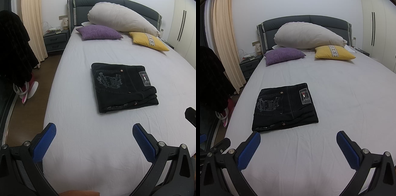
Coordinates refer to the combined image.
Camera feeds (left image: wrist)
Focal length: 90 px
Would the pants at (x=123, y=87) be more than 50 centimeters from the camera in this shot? nope
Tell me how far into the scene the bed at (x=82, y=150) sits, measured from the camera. about 18 centimeters
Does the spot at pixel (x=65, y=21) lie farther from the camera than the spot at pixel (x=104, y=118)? yep
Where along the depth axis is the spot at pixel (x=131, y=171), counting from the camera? about 15 centimeters
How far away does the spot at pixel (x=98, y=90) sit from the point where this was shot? about 28 centimeters
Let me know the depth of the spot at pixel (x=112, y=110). about 25 centimeters
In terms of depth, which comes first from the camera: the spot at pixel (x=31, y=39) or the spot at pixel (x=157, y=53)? the spot at pixel (x=157, y=53)
